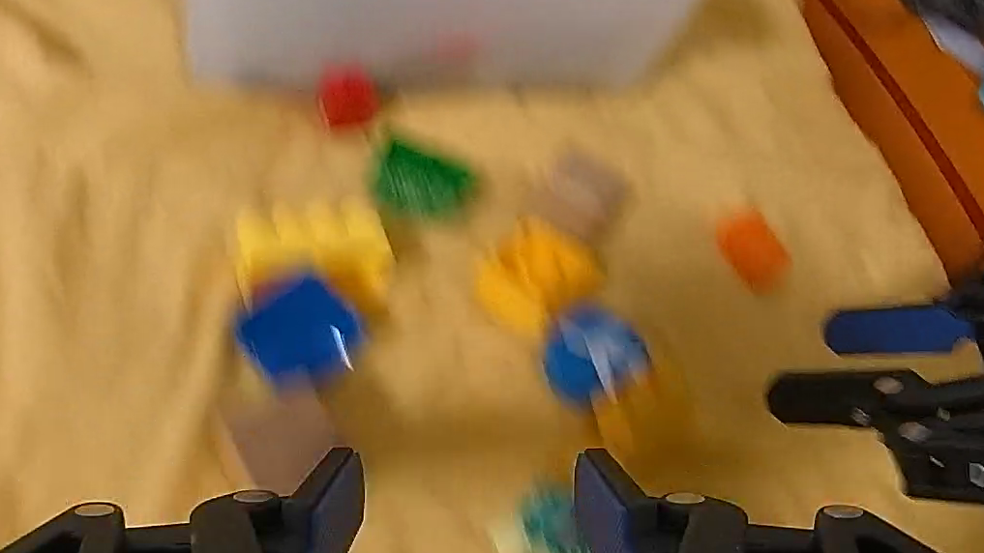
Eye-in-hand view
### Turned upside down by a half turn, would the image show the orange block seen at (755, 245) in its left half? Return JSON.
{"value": "yes"}

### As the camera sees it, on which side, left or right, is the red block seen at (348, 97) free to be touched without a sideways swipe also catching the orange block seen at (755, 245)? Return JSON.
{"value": "left"}

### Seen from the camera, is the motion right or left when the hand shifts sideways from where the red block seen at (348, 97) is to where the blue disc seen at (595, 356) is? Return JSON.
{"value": "right"}

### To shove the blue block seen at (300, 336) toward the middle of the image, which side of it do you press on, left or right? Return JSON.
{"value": "left"}

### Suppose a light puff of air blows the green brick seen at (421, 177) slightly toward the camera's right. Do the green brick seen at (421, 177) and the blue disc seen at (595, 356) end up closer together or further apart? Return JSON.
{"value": "closer together"}

